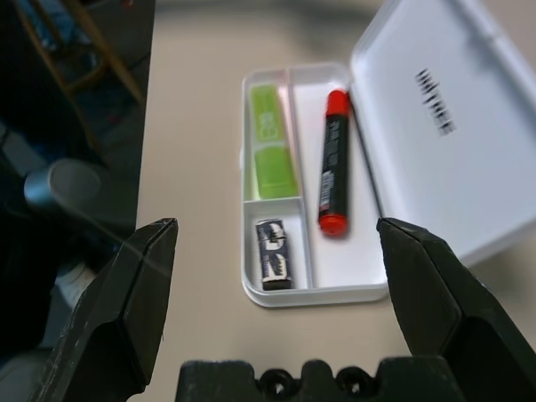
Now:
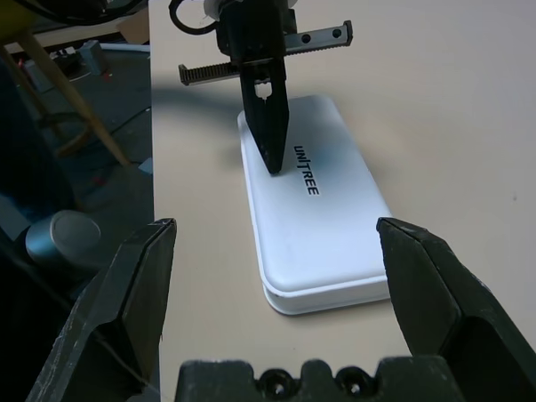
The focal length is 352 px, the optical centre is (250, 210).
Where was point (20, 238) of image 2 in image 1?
[19, 186]
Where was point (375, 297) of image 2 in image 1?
[357, 299]
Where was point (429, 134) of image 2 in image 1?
hidden
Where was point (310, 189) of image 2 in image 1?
moved
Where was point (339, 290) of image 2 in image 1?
[318, 290]
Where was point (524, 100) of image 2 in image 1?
out of view
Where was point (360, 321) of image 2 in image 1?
[337, 323]
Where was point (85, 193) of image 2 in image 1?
[101, 131]
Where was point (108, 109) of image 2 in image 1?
[125, 42]
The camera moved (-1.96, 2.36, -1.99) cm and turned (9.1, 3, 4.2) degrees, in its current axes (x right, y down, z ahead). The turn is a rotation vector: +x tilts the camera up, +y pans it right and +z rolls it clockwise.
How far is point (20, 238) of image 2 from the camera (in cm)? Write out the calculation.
Match in image 1: (19, 186)
Lens distortion: small
Corrected for the turn = (19, 186) rotated by (-9.1, -3, -4.2) degrees = (-9, 261)
Disparity in x = -9 - 20 = -29 px
Pixels from centre = -9 - 250 = -259 px
Depth = (focal length × move right - pixels from centre × move ahead) / disparity = (352 × (-1.96) - (-259) × (-1.99)) / (-29) = (-689.92 - 515.41) / (-29) = -1205.33 / (-29) = 41.6 cm
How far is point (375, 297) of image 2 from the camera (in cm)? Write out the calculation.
Match in image 1: (357, 299)
Lens distortion: small
Corrected for the turn = (357, 299) rotated by (-9.1, -3, -4.2) degrees = (351, 352)
Disparity in y = 352 - 297 = 55 px
Pixels from centre = 352 - 210 = 142 px
Depth = (focal length × move down - pixels from centre × move ahead) / disparity = (352 × 2.36 - 142 × (-1.99)) / 55 = (830.72 - (-282.58)) / 55 = 1113.3 / 55 = 20.2 cm
